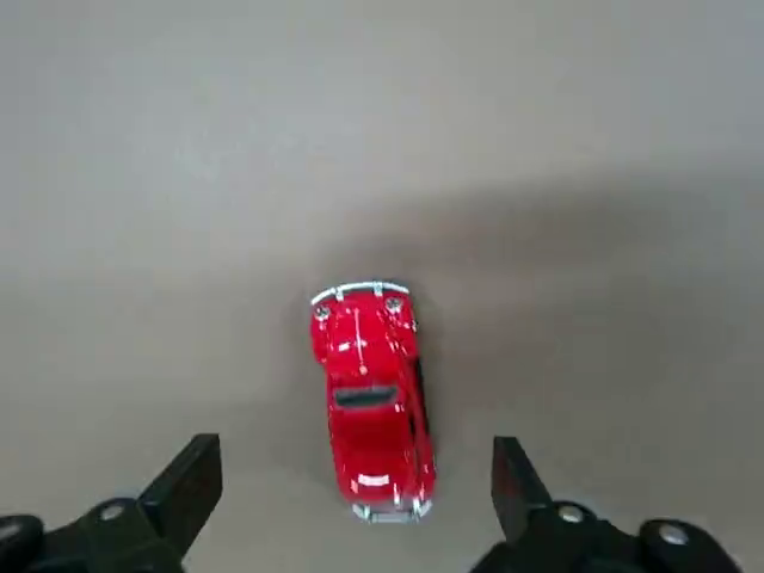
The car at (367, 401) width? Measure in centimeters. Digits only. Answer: 4.2
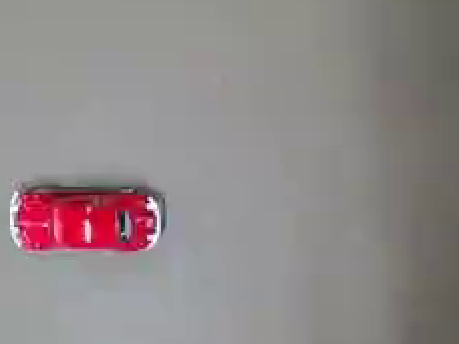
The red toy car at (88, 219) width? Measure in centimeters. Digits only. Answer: 4.8
